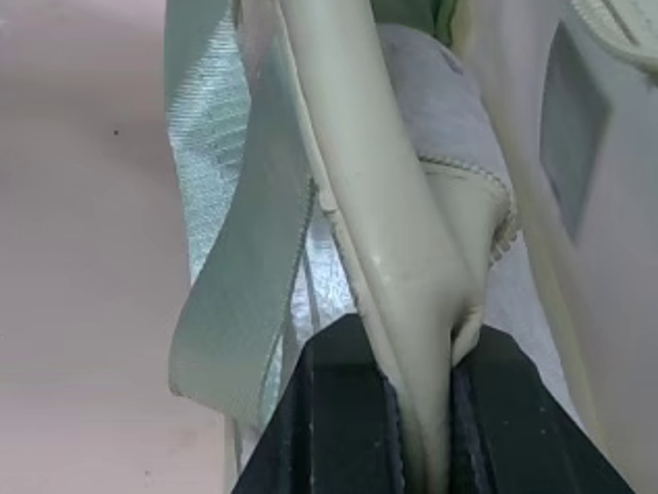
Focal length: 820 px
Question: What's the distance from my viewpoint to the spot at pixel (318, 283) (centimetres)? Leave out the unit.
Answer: 11.6

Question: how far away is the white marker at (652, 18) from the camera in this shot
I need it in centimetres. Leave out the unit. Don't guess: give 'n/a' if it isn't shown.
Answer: n/a

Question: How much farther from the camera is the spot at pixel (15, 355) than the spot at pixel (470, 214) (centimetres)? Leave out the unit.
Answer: 13.7

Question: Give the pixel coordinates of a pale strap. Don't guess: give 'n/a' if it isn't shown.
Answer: (382, 202)

